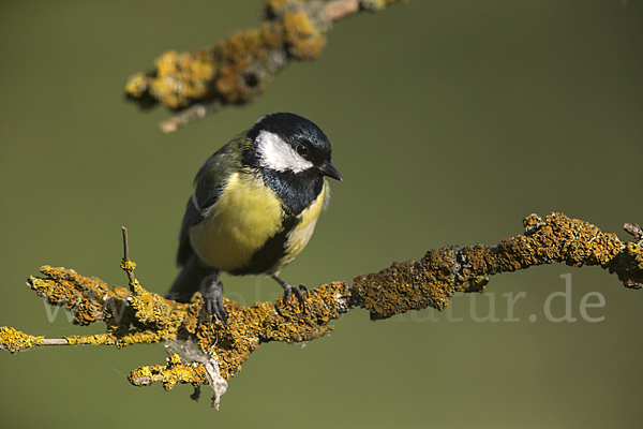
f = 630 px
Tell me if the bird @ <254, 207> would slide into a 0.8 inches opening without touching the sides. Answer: nope
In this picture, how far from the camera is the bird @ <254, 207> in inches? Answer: 8.7 inches
